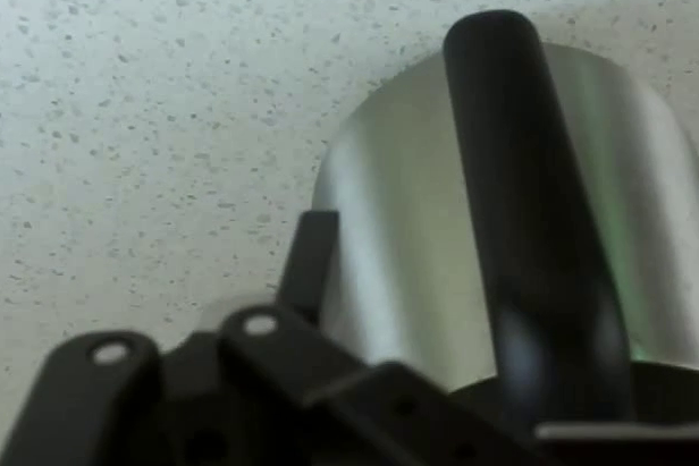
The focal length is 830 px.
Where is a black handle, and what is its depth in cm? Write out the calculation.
Position in the image: (557, 328)
Edge pixels: (474, 230), (590, 209)
Size in the image = √((590 - 474)² + (230 - 209)²) = 118 px
True size ≈ 2.7 cm
Depth = focal length · true size / size in the image = 830 · 2.7 / 118 = 19.0 cm
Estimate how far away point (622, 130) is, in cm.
26.7
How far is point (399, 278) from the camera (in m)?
0.236
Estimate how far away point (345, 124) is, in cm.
31.0
